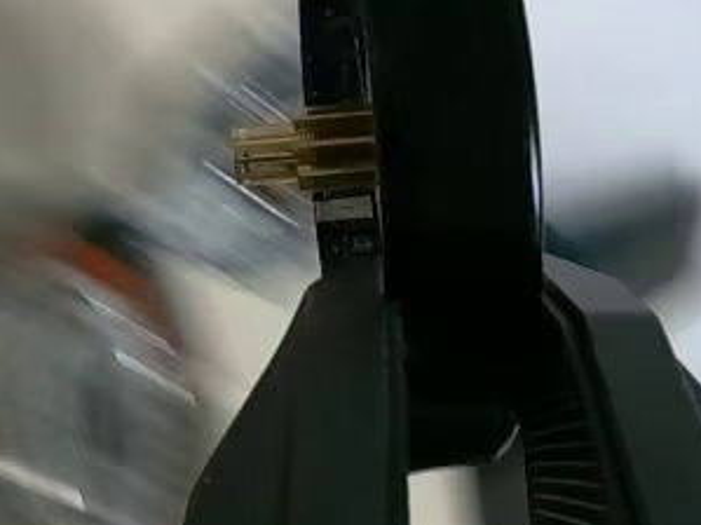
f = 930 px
Depth estimate for the point at [139, 312], please. No need to be exact.
Answer: Approx. 202mm.
Estimate depth: the point at [101, 212]. No need to be exact.
Answer: Approx. 197mm.
what depth is the point at [151, 275] at
No need to be exact.
Answer: Approx. 209mm.
Is it the point at [15, 366] or the point at [90, 291] that's farther from the camera?
Answer: The point at [90, 291].
Give the depth of the point at [66, 385] relative to the camera. No need to be exact.
Answer: Approx. 170mm.
